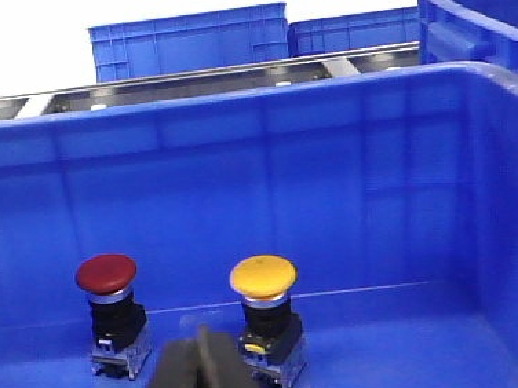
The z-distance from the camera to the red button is 16.7 inches.
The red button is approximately 1.5 inches in width.
